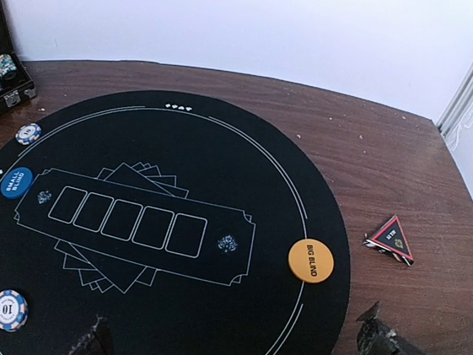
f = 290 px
how far do the fingers have to go forward to get to the blue chip located at (16, 184)
[metres] Answer in a sentence.
=> The fingertips would come level with the blue chip located at (16, 184) after a forward move of 0.20 meters.
Which way must you shift to be aligned with the blue chip located at (16, 184): left or right? Answer in a sentence.
=> To line up with the blue chip located at (16, 184), the gripper must shift left.
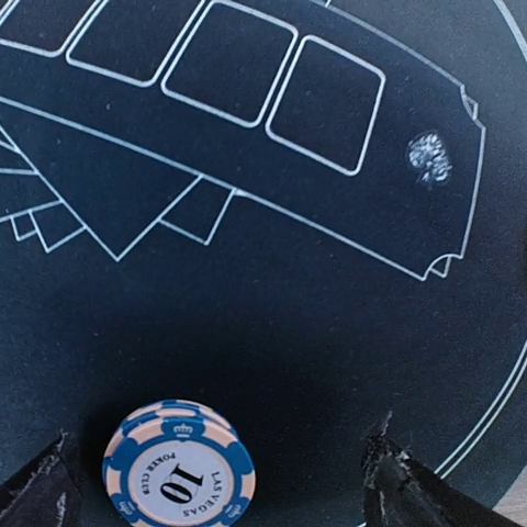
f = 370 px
Which way must you shift to be aligned with the chip located at (180, 471): left or right? Answer in a sentence.
=> To line up with the chip located at (180, 471), the gripper must shift left.
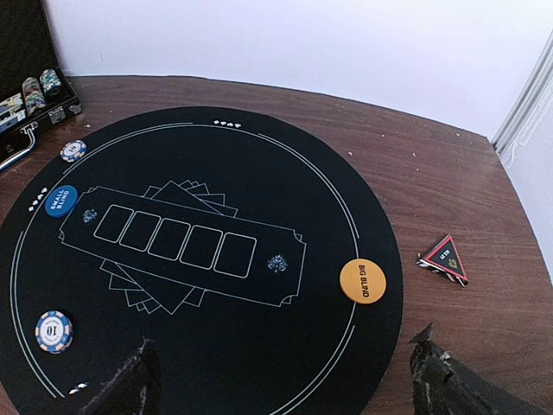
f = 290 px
Which way must you shift to be aligned with the blue chip located at (60, 202): left or right? Answer in a sentence.
=> To line up with the blue chip located at (60, 202), the gripper must shift left.
